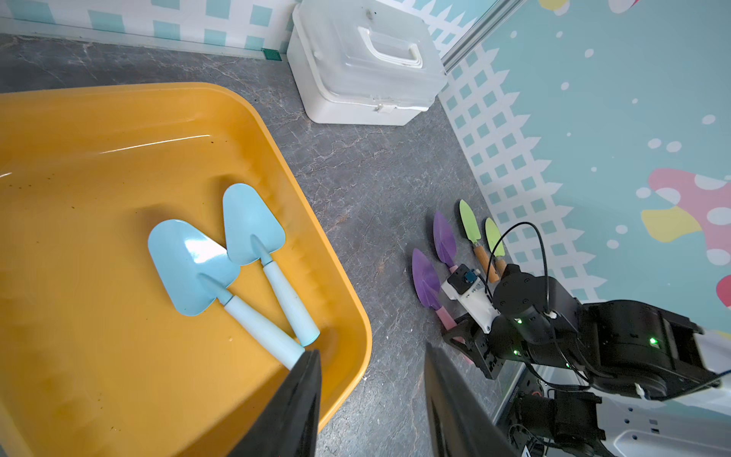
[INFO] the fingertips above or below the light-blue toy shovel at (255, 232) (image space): Below
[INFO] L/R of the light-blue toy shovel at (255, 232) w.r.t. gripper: Left
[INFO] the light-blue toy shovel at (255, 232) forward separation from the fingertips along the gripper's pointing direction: 0.223 m
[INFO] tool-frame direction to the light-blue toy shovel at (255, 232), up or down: Down
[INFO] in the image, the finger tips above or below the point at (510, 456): Above
